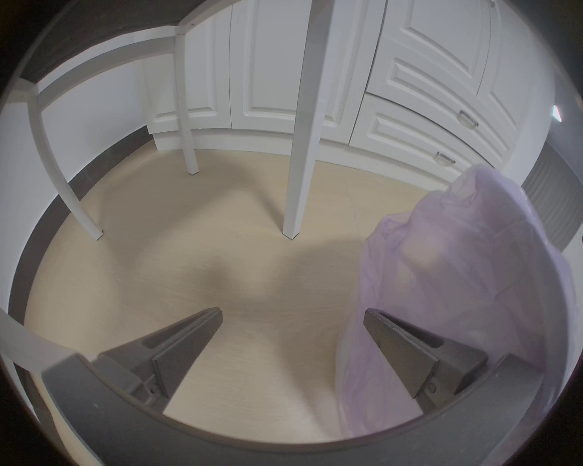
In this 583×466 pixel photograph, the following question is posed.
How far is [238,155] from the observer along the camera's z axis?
512 millimetres

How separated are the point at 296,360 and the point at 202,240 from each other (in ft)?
0.851

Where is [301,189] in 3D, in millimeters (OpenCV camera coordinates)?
(14, -62, 214)

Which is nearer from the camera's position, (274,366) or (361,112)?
(274,366)

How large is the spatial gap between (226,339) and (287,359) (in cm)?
8.8

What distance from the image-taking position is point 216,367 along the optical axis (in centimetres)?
15.8

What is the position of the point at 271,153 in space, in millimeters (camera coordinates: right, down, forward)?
(-73, -296, 538)

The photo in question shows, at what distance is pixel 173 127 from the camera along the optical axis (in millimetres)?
440

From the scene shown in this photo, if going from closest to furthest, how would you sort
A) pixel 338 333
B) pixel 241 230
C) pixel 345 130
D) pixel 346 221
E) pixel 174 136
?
pixel 338 333
pixel 241 230
pixel 346 221
pixel 345 130
pixel 174 136

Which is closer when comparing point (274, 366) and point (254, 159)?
point (274, 366)

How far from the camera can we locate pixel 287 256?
11.01 inches

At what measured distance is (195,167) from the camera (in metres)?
0.409

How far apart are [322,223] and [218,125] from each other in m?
0.487

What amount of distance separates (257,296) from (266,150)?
502mm

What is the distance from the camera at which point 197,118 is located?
0.421 metres

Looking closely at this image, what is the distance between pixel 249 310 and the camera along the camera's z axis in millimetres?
213

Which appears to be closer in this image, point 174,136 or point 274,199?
point 274,199

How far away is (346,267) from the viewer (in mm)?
279

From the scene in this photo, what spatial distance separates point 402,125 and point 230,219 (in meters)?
0.589

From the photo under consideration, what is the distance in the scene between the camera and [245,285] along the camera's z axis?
23.7 cm

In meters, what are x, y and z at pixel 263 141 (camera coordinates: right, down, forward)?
(-0.097, -0.328, 0.502)

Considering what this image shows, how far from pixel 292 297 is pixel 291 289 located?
0.041ft

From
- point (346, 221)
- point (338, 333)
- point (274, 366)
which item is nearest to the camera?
point (274, 366)
